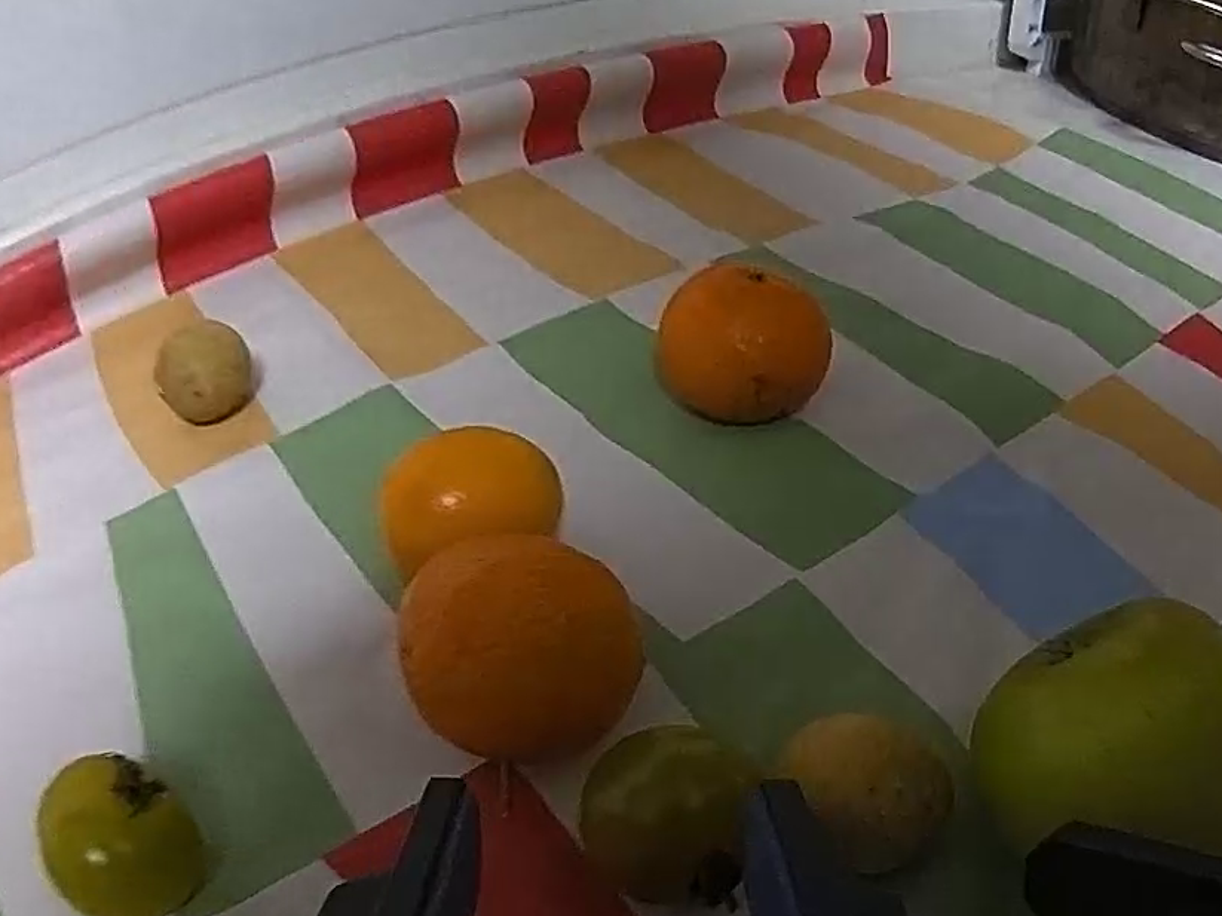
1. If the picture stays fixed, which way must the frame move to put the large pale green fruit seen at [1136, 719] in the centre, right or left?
Right.
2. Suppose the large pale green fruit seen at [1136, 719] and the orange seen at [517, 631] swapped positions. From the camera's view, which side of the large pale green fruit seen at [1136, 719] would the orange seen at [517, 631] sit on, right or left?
Right.
